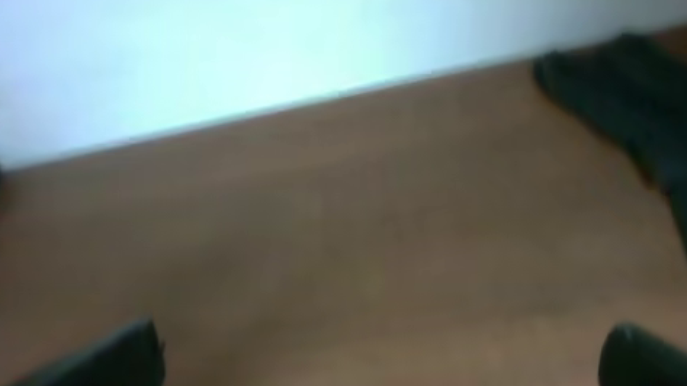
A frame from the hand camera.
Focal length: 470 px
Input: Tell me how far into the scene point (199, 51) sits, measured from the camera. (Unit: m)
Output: 0.69 m.
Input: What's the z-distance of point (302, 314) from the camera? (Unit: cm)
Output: 50 cm.
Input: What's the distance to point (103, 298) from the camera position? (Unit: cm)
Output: 58 cm.
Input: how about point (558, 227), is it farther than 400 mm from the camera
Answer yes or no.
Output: Yes.
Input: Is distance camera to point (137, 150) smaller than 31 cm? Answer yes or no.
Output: No.
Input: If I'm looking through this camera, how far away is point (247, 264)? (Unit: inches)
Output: 22 in.
